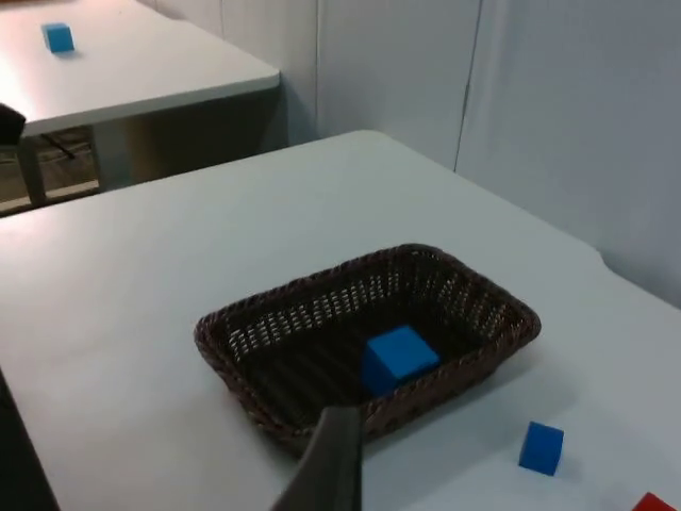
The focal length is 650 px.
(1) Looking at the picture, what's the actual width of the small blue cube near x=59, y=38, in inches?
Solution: Roughly 2.2 in.
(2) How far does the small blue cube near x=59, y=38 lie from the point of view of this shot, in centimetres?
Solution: Roughly 139.8 cm.
